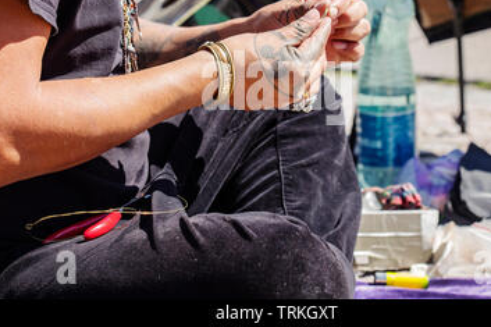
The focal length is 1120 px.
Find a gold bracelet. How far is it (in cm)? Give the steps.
Position in the image: (221, 73)
Endpoints: (214, 43), (227, 103)
Size in pixels = sqrt((227 - 214)^2 + (103 - 43)^2) = 61 px
Real size ≈ 6.2 cm
Distance from the camera = focal length * real size / size in pixels = 1120 * 6.2 / 61 = 113.8 cm
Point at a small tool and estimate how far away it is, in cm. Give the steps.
Position in the image: (401, 280)
Endpoints: (374, 277), (427, 281)
Size in pixels = sqrt((427 - 374)^2 + (281 - 277)^2) = 53 px
Real size ≈ 6.9 cm
Distance from the camera = focal length * real size / size in pixels = 1120 * 6.9 / 53 = 145.8 cm
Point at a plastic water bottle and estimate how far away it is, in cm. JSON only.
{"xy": [387, 85], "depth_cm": 176.6}
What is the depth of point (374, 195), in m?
1.584
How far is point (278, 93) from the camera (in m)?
1.165
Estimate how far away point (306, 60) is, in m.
1.171
